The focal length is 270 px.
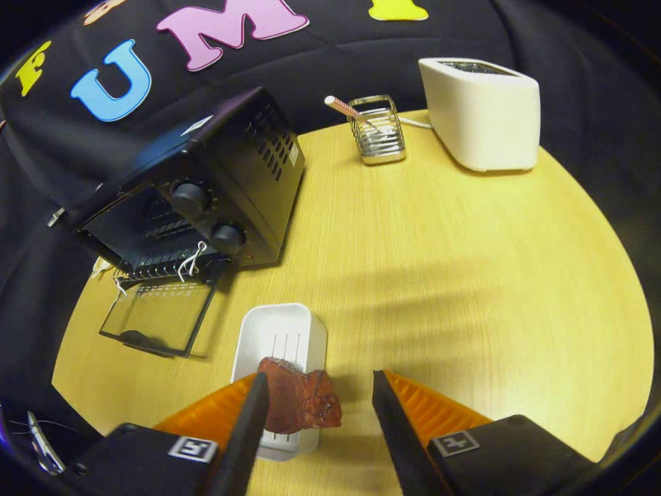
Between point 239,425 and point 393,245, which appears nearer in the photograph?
point 239,425

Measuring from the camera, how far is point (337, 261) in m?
0.313

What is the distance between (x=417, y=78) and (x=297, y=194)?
1.666 feet

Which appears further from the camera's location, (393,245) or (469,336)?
(393,245)

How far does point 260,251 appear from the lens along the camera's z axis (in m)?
0.305

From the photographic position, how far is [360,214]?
356 mm

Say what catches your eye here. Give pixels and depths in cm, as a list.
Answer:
- pale wood-grain bench (440, 290): 24.5 cm

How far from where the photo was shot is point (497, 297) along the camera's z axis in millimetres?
217

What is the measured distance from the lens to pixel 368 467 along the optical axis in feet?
0.470

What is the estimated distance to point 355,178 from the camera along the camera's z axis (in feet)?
1.376

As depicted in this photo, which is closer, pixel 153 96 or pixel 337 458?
pixel 337 458

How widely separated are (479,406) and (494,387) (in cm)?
2.2

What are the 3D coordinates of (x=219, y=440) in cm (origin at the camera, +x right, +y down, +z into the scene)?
(-3.9, 7.7, 6.6)

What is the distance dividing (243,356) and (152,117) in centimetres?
81.3

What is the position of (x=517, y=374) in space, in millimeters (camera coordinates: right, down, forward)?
(158, 114, 159)

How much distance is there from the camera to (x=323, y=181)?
1.440 ft

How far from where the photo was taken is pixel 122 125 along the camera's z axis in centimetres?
57.1

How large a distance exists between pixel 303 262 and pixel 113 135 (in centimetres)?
84.2
